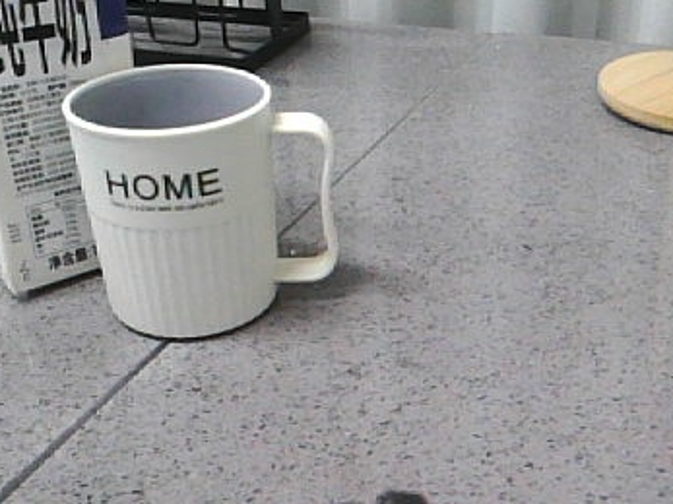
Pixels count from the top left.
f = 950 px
Query: Which one is closer up, point (204,338) or point (672,2)? Answer in a sentence.
Result: I'd say point (204,338).
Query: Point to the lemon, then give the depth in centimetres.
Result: I can't answer that: there isn't a lemon in the photo.
Query: Depth order question: does point (107,355) come after point (565,497) going away from the camera?
Result: Yes.
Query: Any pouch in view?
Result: No.
